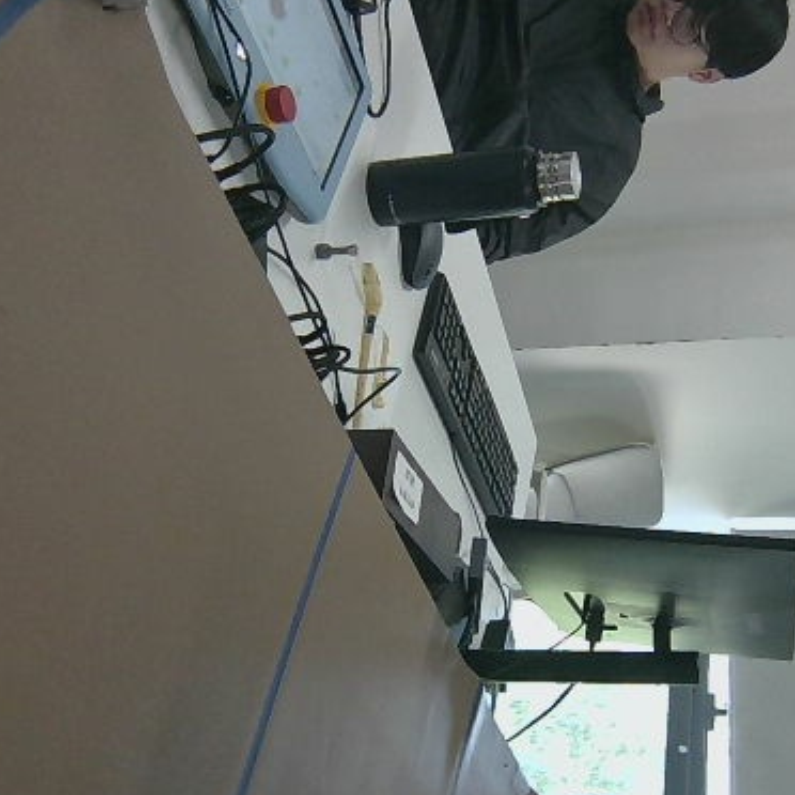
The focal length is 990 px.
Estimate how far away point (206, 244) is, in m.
0.59
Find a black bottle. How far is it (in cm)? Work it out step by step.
Location: (505, 182)
Edges: (369, 196), (579, 174)
Apparent size = sqrt((579 - 369)^2 + (196 - 174)^2) = 211 px
Real size ≈ 22.8 cm
Distance from the camera = focal length * real size / apparent size = 990 * 22.8 / 211 = 107.0 cm
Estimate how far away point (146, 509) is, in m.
0.53
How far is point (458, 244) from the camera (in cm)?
138.2
